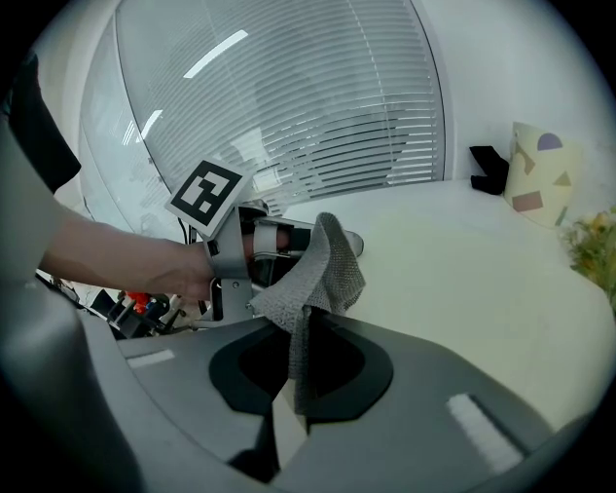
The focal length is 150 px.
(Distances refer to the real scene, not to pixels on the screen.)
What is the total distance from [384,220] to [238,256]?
0.278 meters

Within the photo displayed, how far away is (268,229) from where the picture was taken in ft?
0.396

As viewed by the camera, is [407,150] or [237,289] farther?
[407,150]

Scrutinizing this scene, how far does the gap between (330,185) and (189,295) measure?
45.8 centimetres

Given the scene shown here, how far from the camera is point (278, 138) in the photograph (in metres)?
0.376

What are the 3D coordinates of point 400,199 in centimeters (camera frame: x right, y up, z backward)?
(22.8, 11.5, -31.7)

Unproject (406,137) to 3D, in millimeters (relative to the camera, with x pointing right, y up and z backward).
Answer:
(277, 301, -306)

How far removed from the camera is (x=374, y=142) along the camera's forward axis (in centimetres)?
34.0

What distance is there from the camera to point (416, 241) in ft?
0.688

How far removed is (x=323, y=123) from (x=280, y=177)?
0.219 m

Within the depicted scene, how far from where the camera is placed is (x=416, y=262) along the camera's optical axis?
183 millimetres

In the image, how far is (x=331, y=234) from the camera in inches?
4.46

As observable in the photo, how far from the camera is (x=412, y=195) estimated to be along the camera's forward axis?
314mm

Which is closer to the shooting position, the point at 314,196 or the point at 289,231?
the point at 289,231

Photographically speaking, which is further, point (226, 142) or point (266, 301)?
point (226, 142)

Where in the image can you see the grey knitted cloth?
(322,274)

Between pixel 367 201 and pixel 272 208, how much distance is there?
1.160 ft

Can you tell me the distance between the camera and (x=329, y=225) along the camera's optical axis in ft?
0.372
